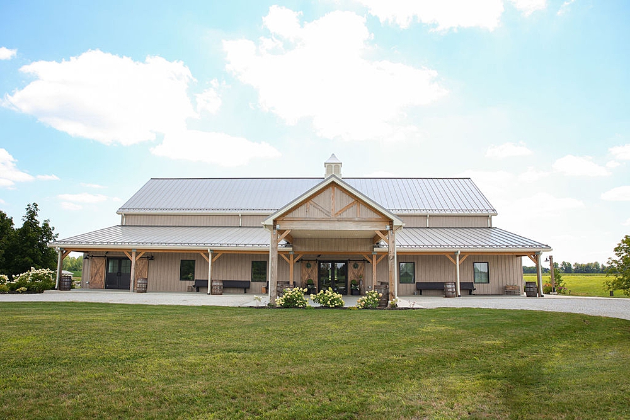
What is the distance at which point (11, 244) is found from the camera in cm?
2689

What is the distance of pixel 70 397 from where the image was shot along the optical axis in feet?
16.8

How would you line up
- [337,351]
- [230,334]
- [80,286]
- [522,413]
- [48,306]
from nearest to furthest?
1. [522,413]
2. [337,351]
3. [230,334]
4. [48,306]
5. [80,286]

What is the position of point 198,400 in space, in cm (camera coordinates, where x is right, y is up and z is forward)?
(-135, -221, 507)

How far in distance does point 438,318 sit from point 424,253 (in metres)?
10.1

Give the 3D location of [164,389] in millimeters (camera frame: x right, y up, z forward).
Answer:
(-1856, -2208, 5379)

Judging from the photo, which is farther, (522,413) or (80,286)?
(80,286)

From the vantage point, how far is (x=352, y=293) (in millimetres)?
21875

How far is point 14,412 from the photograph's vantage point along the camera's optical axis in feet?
15.3

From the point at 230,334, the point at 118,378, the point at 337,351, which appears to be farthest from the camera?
the point at 230,334

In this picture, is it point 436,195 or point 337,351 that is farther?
point 436,195

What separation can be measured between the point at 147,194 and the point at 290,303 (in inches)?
696

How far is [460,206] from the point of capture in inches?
1006

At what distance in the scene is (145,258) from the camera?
23.2 metres

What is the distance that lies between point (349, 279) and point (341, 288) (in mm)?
635

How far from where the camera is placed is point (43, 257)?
92.6 ft

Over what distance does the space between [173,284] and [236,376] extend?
18398 millimetres

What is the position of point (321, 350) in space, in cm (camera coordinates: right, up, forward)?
(11, -237, 737)

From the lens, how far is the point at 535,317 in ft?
37.1

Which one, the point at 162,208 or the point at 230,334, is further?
the point at 162,208

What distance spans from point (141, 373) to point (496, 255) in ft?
66.5

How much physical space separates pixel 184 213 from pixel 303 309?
583 inches

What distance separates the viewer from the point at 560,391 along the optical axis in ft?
17.8
